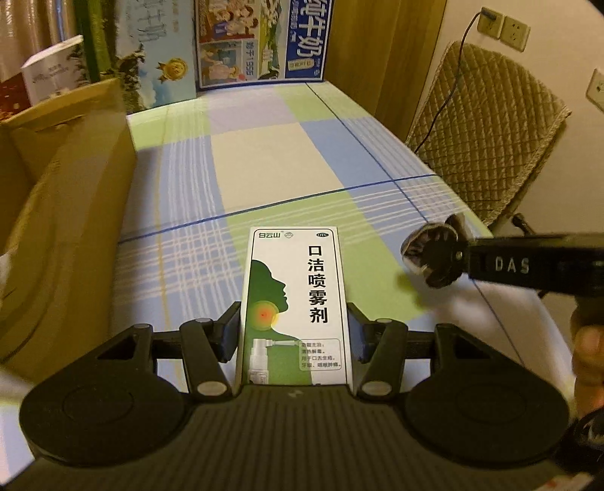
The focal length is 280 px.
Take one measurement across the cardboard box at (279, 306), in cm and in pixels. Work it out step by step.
Actual size ~ 5.3 cm
Opposite edges: (241, 306), (345, 308)
Size in pixels = sqrt((345 - 241)**2 + (308 - 306)**2) = 104 px
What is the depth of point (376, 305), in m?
0.242
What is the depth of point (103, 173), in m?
0.227
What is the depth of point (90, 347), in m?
0.157
